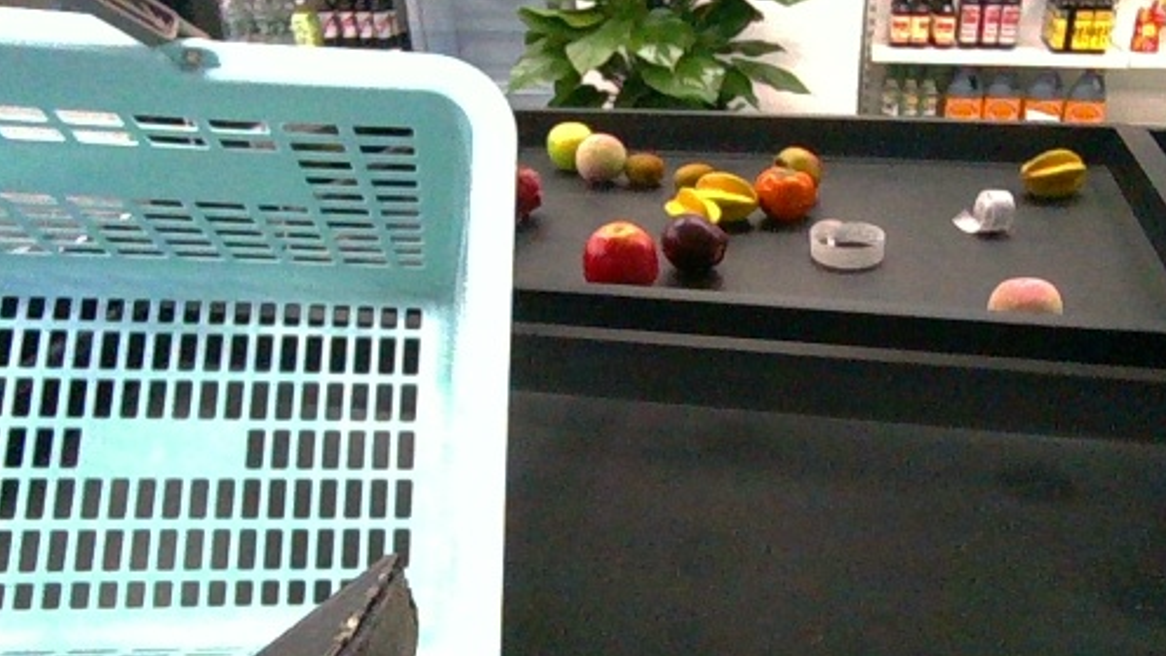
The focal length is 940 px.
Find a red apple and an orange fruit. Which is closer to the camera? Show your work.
Red apple: at (621, 255), depth ≈ 111.0 cm
Orange fruit: at (786, 189), depth ≈ 130.5 cm
Comparison: 111.0 < 130.5
Closer to the camera: red apple
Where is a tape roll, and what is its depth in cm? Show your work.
Location: (845, 243)
Edge pixels: (809, 245), (885, 245)
Apparent span = 885 − 809 = 76 px
Physical span ≈ 9.6 cm
Depth = focal length × physical span ÷ apparent span = 940 × 9.6 ÷ 76 = 118.7 cm
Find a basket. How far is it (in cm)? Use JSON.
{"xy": [208, 384], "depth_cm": 50.6}
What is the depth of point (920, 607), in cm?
69.6
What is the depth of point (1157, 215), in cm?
121.5
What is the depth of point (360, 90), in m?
0.345
